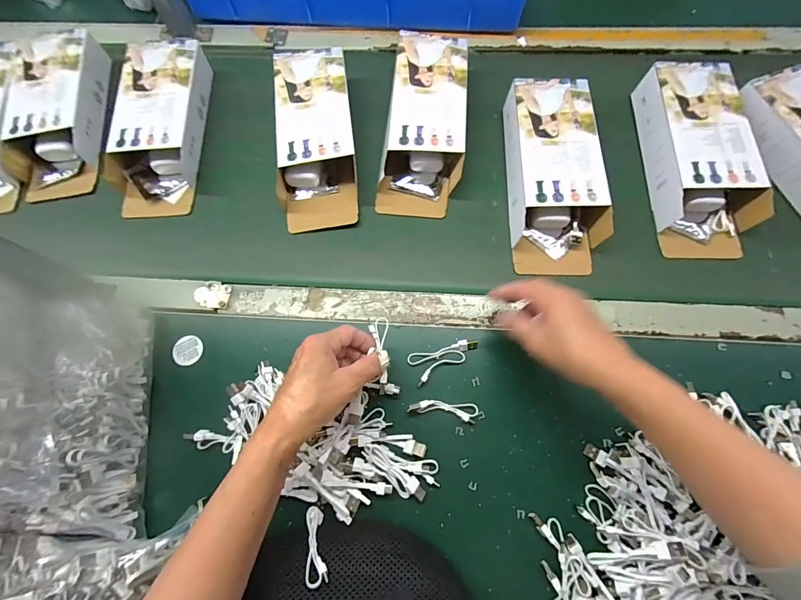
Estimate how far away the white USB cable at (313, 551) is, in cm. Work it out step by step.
Endpoints: (316, 505), (315, 589)
Actual span ≈ 7.6 cm
Apparent span = √((316 - 315)² + (589 - 505)²) = 84 px
Focal length ≈ 370 px
Distance from the camera = focal length × actual span / apparent span = 370 × 7.6 / 84 = 33.5 cm
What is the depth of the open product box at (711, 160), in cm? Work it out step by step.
Endpoints: (686, 61), (723, 258)
Actual span ≈ 25.2 cm
Apparent span = √((723 - 686)² + (258 - 61)²) = 200 px
Distance from the camera = focal length × actual span / apparent span = 370 × 25.2 / 200 = 46.6 cm
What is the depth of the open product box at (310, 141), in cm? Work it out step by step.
Endpoints: (307, 50), (319, 230)
Actual span ≈ 24.7 cm
Apparent span = √((319 - 307)² + (230 - 50)²) = 180 px
Distance from the camera = focal length × actual span / apparent span = 370 × 24.7 / 180 = 50.8 cm
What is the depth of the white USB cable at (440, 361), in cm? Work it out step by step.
Endpoints: (415, 366), (473, 340)
Actual span ≈ 7.1 cm
Apparent span = √((473 - 415)² + (366 - 340)²) = 64 px
Distance from the camera = focal length × actual span / apparent span = 370 × 7.1 / 64 = 41.0 cm
